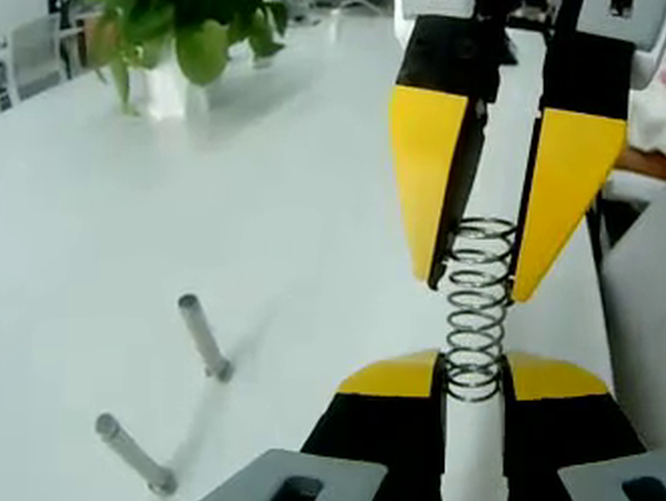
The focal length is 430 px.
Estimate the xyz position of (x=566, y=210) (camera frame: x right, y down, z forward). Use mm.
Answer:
(53, -8, 87)

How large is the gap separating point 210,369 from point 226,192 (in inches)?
8.84

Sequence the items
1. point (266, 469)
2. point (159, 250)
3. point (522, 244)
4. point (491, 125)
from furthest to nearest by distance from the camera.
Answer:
point (491, 125) → point (159, 250) → point (522, 244) → point (266, 469)

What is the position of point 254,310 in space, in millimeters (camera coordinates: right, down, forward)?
(-55, 42, 292)

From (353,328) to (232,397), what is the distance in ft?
0.294

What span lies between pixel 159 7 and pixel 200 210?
0.294 m

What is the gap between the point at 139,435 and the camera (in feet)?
0.697

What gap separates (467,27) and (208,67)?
0.506 metres

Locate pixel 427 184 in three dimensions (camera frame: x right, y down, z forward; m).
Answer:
(0.024, -0.017, 0.104)

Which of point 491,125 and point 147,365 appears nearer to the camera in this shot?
point 147,365

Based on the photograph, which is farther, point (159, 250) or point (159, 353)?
point (159, 250)

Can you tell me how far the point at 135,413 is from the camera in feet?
0.737

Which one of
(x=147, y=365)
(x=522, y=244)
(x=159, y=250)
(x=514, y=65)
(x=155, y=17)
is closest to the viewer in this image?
(x=522, y=244)

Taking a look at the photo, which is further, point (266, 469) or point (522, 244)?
point (522, 244)

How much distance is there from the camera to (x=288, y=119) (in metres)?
0.585

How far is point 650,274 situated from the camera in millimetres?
224

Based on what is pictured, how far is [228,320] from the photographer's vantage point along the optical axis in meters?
0.284

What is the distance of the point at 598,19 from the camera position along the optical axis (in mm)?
81

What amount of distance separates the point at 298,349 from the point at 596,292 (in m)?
0.210

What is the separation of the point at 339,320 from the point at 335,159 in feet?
0.792

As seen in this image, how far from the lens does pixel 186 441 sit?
211 mm

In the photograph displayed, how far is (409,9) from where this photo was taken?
107 millimetres

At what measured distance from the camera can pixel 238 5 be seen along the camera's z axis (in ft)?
1.680
